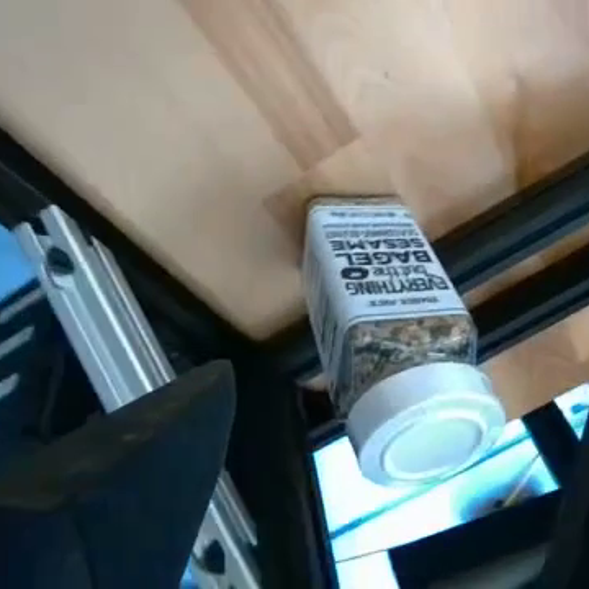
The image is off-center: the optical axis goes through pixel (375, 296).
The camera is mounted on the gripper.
Prompt: From the gripper's fingertips, what is the position of the jar, in m? Axes: x right, y down, z forward.
Response: (-0.004, -0.008, 0.053)

Prompt: How far is the white label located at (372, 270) from the closed-fingertip point along each camera axis (x right, y down, z forward)? Report x, y, z in m, measured from the fingertips.
Response: (-0.011, -0.027, 0.071)

